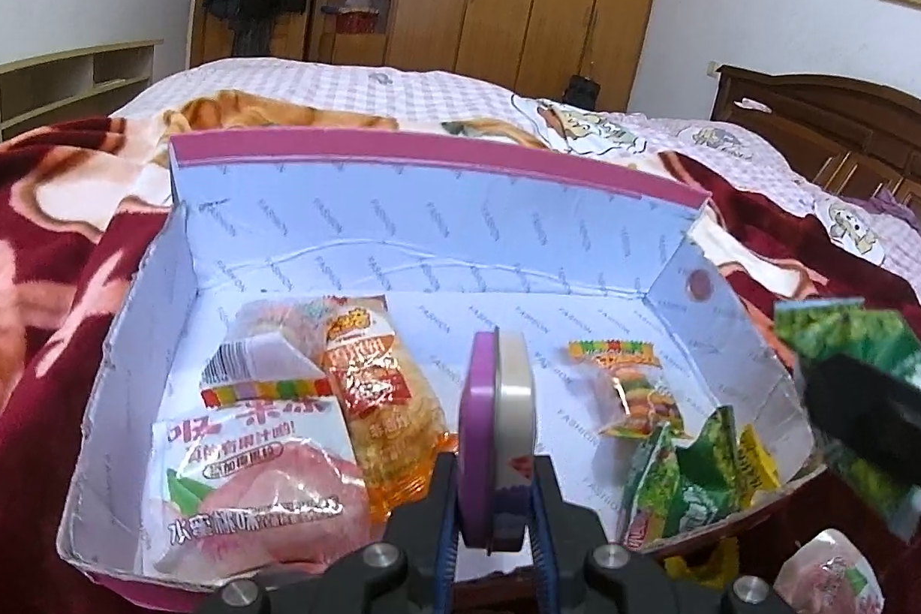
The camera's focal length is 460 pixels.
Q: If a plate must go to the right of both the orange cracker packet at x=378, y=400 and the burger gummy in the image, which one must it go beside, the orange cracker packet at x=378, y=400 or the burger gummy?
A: The burger gummy.
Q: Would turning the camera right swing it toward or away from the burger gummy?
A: Toward.
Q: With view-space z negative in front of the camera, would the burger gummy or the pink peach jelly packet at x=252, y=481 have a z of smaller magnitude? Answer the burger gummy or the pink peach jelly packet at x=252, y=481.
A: The pink peach jelly packet.
